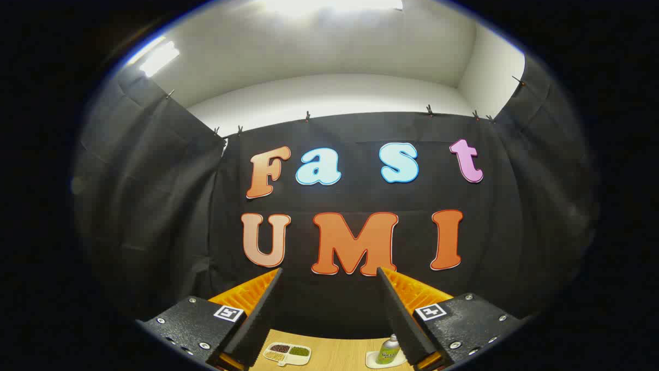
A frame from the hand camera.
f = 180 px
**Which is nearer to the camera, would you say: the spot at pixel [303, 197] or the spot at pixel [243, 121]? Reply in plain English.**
the spot at pixel [303, 197]

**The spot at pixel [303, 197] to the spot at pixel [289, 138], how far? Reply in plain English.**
About 42.5 cm apart.

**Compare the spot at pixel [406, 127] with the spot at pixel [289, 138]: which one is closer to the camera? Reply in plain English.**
The spot at pixel [406, 127] is nearer.

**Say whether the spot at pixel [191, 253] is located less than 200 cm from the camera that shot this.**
yes

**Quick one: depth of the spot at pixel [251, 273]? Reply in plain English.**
Around 74.4 cm.

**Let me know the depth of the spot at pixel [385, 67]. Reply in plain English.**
That's 143.6 cm.

